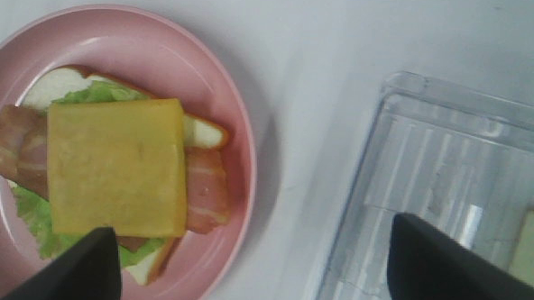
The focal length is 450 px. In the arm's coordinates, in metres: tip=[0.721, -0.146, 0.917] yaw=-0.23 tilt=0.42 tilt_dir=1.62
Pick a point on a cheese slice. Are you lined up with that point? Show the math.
Cheese slice: pixel (115, 159)
Spot straight below the gripper: (271, 195)
Error right in the picture ≈ -0.090 m
Error up in the picture ≈ 0.023 m
Picture right, in the arm's axes = (cos(yaw), sin(yaw)) = (cos(-0.23), sin(-0.23)) = (0.974, -0.228)
Picture up, in the arm's axes = (-sin(yaw), cos(yaw)) = (0.228, 0.974)
Move = error right * picture right + error up * picture up = -0.090 * (0.974, -0.228) + 0.023 * (0.228, 0.974) = (-0.082, 0.043) m
Goal = tip + move = (0.721, -0.146) + (-0.082, 0.043) = (0.639, -0.103) m
Length of the move = sqrt((-0.082)^2 + 0.043^2) = 0.093 m
Lined up (within 0.02 m)? 0.093 >= 0.02, so no
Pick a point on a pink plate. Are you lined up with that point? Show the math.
Pink plate: pixel (124, 41)
Spot straight below the gripper: (271, 195)
Error right in the picture ≈ -0.095 m
Error up in the picture ≈ 0.099 m
Picture right, in the arm's axes = (cos(yaw), sin(yaw)) = (cos(-0.23), sin(-0.23)) = (0.974, -0.228)
Picture up, in the arm's axes = (-sin(yaw), cos(yaw)) = (0.228, 0.974)
Move = error right * picture right + error up * picture up = -0.095 * (0.974, -0.228) + 0.099 * (0.228, 0.974) = (-0.070, 0.118) m
Goal = tip + move = (0.721, -0.146) + (-0.070, 0.118) = (0.651, -0.028) m
Length of the move = sqrt((-0.070)^2 + 0.118^2) = 0.137 m
Lined up (within 0.02 m)? 0.137 >= 0.02, so no
